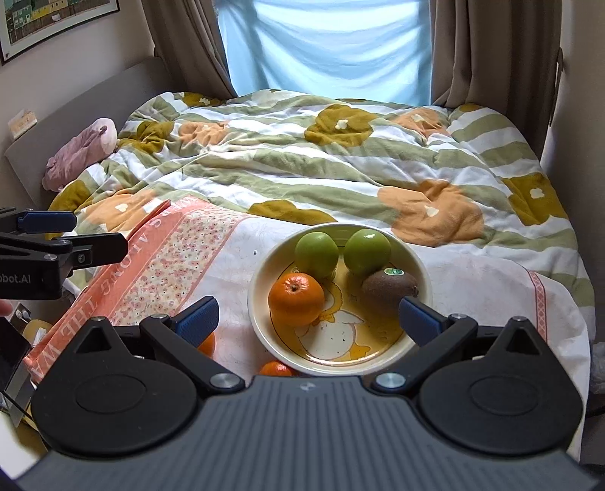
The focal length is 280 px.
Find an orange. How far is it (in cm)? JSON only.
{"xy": [296, 299], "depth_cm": 27.7}
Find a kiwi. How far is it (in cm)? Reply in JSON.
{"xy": [389, 289], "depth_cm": 27.4}
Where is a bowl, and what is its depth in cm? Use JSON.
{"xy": [260, 325], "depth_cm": 27.8}
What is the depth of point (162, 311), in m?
0.33
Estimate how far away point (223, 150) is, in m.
1.00
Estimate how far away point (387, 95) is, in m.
1.32
